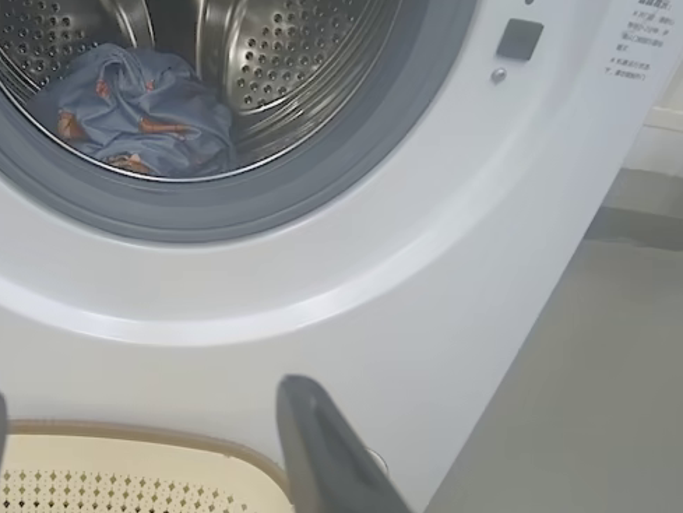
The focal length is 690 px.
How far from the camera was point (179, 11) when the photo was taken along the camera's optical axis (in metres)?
0.690

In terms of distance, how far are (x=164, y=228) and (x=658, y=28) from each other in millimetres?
322

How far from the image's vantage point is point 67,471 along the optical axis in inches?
20.12

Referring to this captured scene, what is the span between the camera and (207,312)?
50.6 cm

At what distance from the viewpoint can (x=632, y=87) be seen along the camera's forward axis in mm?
467

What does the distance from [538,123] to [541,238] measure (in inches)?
3.12

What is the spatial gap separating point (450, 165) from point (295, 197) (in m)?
0.102

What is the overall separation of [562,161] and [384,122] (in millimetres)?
114

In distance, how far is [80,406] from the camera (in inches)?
19.69

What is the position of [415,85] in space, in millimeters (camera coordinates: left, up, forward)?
(-43, 105, 452)

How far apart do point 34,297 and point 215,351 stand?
14.0 centimetres

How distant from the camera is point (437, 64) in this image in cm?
44.7

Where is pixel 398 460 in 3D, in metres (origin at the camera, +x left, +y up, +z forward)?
(-0.045, -0.169, 0.594)

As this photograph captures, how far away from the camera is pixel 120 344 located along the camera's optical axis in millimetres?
483

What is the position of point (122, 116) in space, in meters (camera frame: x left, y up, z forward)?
(0.176, 0.115, 0.538)

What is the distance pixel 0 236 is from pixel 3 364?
10.0 cm

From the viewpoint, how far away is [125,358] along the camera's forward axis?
19.31 inches

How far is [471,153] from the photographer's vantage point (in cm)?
48.5
